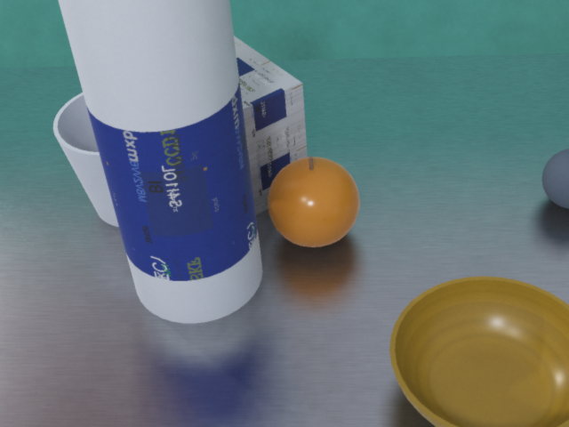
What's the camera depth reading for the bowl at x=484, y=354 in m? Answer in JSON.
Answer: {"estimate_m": 0.522}
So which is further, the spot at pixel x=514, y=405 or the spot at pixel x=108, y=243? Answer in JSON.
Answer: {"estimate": "spot at pixel x=108, y=243"}
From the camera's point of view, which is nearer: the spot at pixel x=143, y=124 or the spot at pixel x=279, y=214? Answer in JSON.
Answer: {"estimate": "spot at pixel x=143, y=124"}
